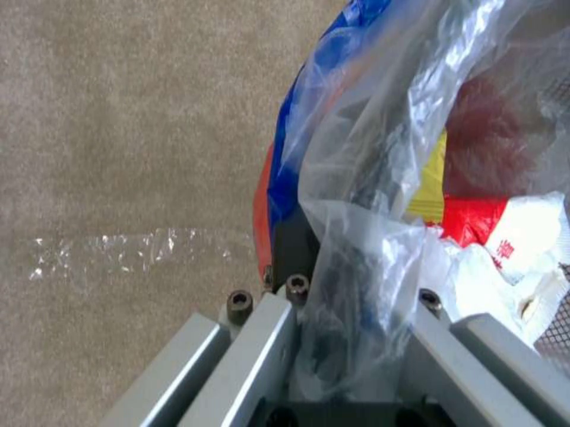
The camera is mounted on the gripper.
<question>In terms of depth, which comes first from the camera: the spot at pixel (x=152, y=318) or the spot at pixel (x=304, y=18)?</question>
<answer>The spot at pixel (x=152, y=318)</answer>
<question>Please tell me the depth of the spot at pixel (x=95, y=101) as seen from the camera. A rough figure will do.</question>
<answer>43 centimeters</answer>
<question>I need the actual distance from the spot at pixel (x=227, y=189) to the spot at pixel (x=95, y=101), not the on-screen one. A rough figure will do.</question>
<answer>22 centimeters</answer>
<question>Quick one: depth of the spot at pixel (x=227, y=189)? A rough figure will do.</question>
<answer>48 centimeters</answer>
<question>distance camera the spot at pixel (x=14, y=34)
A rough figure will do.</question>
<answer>40 centimeters</answer>
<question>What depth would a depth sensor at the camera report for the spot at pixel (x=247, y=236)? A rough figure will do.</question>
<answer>48 centimeters</answer>
